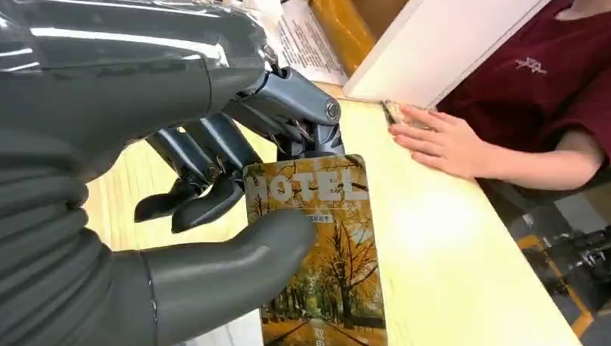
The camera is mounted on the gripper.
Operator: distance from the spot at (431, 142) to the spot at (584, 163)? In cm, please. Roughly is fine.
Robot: about 20 cm
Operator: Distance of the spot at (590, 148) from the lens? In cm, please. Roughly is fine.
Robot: about 41 cm
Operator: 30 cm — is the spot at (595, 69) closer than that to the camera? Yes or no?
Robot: no
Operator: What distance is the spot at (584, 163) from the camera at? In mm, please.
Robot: about 408 mm
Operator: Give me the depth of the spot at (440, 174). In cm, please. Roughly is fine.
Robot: about 43 cm
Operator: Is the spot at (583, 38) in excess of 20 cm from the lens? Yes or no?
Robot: yes
